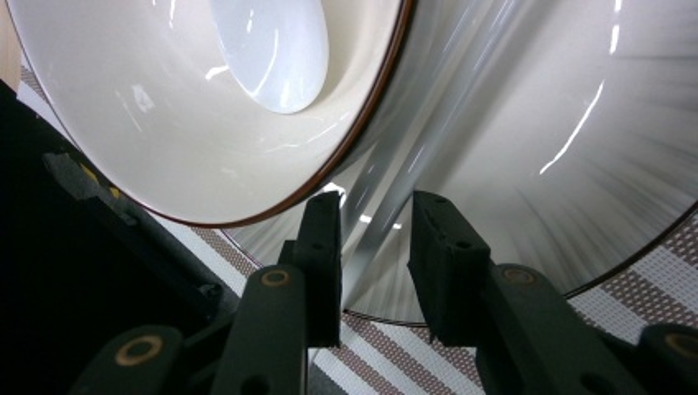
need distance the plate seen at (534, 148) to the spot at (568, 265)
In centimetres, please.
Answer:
3.7 cm.
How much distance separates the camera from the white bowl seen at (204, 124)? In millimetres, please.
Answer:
119 mm.
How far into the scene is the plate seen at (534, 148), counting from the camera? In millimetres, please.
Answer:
113 mm.
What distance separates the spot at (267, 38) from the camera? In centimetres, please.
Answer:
11.5 cm.
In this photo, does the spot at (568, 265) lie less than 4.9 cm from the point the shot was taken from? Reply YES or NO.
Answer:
NO.
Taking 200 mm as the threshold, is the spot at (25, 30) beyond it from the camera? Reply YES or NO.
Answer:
NO.
